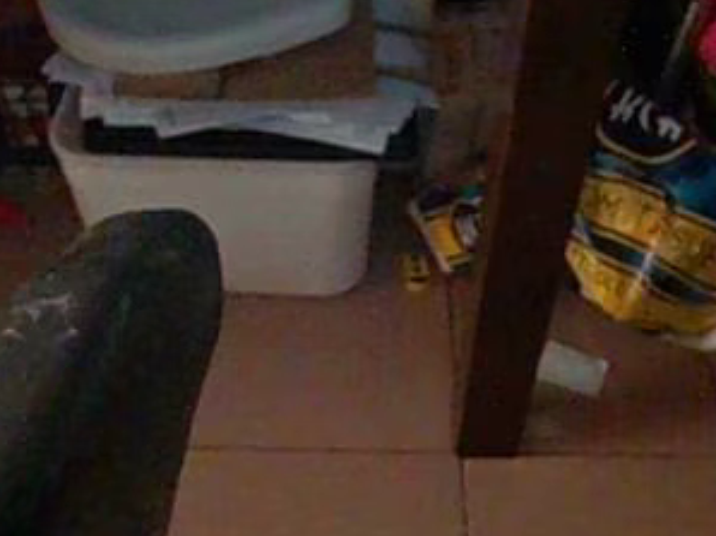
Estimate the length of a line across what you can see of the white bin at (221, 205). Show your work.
Real size ≈ 30.8 cm
Opposite edges: (60, 167), (369, 241)
Size in the image = √((369 - 60)² + (241 - 167)²) = 318 px
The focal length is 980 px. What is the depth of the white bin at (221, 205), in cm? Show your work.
Depth = focal length · real size / size in the image = 980 · 30.8 / 318 = 94.9 cm
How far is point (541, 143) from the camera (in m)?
0.66
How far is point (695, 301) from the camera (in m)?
0.87
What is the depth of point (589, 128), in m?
0.66
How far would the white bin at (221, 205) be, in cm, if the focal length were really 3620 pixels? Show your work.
Depth = focal length · real size / size in the image = 3620 · 30.8 / 318 = 350.6 cm
